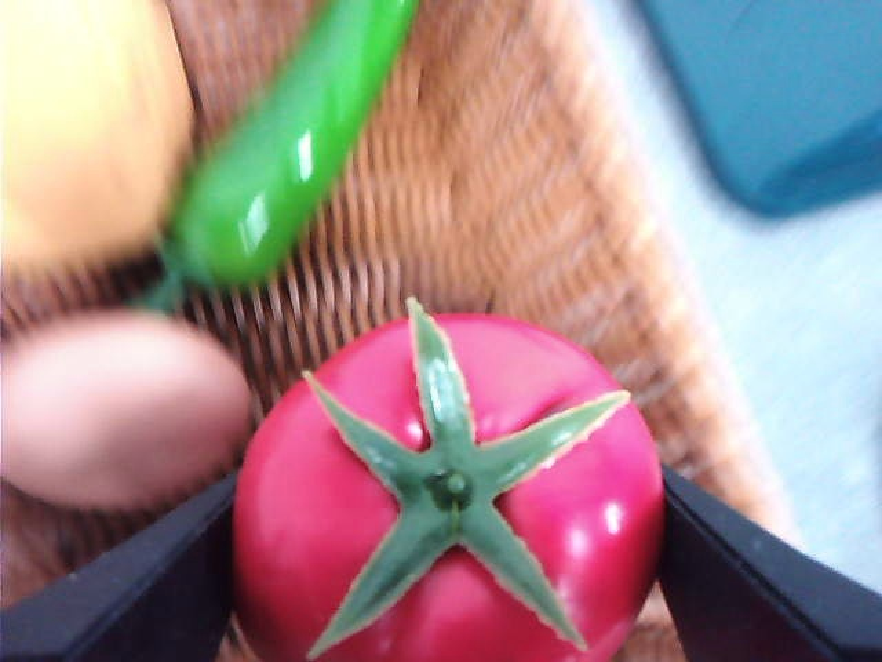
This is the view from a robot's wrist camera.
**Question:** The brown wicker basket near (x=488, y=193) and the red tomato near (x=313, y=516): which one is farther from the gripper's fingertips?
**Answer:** brown wicker basket

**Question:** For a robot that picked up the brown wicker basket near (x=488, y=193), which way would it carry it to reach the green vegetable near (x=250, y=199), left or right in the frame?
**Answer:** left

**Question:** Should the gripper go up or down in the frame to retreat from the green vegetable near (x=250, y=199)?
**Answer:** down

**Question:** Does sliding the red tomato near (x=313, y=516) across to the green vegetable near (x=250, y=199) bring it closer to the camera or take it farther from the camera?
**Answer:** farther

